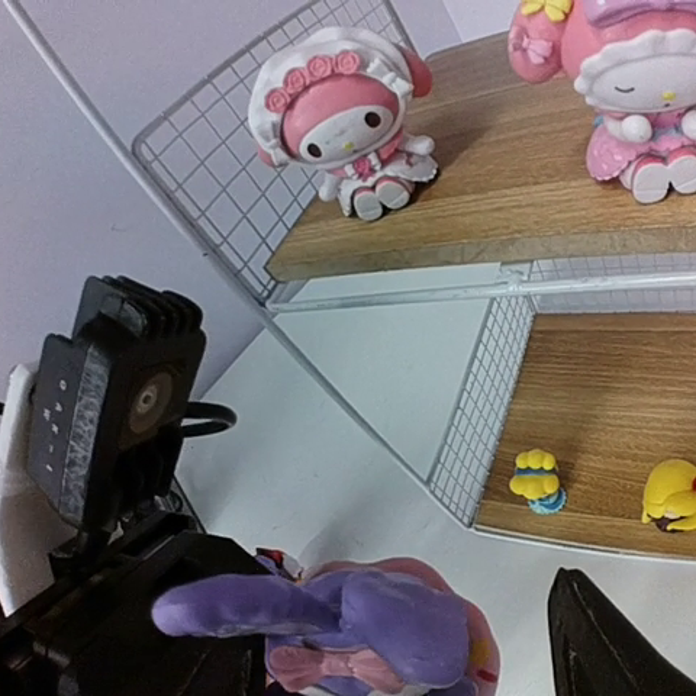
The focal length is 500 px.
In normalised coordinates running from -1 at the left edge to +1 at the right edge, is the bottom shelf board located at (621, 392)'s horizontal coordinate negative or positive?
positive
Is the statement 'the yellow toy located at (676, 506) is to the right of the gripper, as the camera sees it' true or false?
true
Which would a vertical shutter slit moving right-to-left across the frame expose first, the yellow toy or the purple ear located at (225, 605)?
the yellow toy
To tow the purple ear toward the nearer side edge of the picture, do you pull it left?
yes
